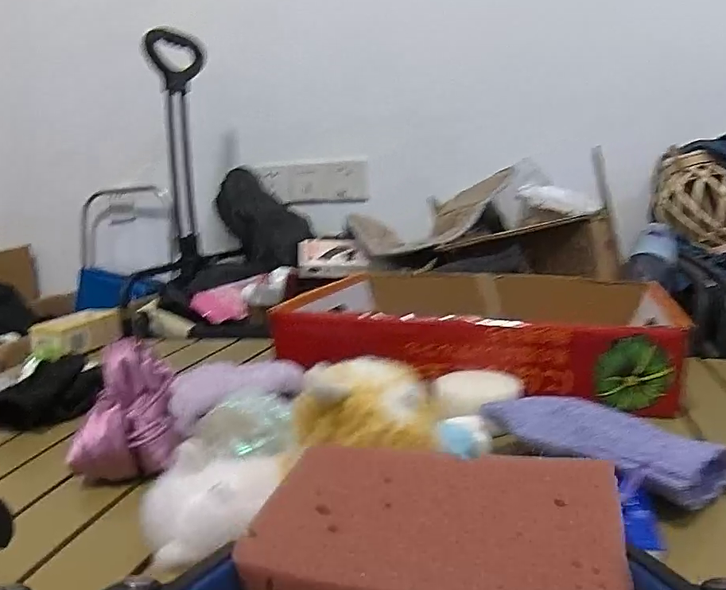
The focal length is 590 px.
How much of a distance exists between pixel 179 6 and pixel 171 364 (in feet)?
3.530

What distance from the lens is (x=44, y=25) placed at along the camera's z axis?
1418mm

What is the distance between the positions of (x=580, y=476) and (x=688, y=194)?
96.4cm

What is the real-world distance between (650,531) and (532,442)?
10.2 centimetres

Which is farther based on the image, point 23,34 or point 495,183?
point 23,34

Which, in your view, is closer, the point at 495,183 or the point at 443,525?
the point at 443,525

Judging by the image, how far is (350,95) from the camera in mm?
1232

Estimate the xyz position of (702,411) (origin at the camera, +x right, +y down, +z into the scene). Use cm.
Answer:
(26.9, 8.4, 40.8)

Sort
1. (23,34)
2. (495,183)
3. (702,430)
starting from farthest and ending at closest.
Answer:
1. (23,34)
2. (495,183)
3. (702,430)

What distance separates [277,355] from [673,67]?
3.357 ft

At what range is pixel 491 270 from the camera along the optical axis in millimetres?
694

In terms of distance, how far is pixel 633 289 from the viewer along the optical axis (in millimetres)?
597

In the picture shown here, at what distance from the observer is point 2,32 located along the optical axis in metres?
1.459

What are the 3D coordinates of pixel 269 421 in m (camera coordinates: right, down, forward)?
(-0.050, 0.066, 0.307)

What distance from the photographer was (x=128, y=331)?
84.2cm

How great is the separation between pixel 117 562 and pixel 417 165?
3.495ft

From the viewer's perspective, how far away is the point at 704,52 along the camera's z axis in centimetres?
100.6

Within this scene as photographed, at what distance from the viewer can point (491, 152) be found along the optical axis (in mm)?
1168

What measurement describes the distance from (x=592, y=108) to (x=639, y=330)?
85.4 centimetres

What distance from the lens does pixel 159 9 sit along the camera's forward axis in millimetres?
1320

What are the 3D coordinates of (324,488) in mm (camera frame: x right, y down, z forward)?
(-10, 48, 143)

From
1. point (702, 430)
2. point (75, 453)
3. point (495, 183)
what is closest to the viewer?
point (75, 453)

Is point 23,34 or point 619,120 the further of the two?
point 23,34
